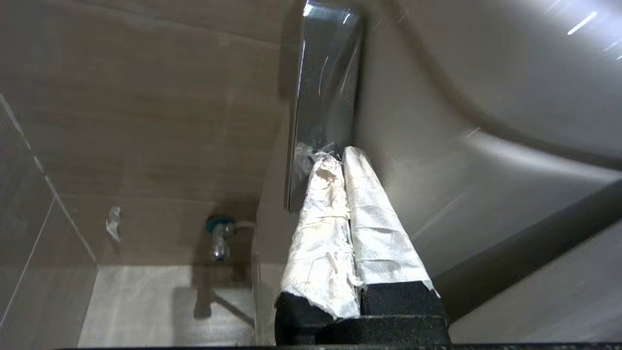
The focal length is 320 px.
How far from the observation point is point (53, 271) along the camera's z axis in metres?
0.516

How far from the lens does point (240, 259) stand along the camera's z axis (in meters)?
0.758

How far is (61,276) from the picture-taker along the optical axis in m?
0.543

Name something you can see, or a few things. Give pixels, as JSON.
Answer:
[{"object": "water valve", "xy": [221, 237]}, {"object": "chrome plate", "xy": [323, 87]}]

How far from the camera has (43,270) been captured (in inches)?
19.38

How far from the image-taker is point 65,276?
55.3cm
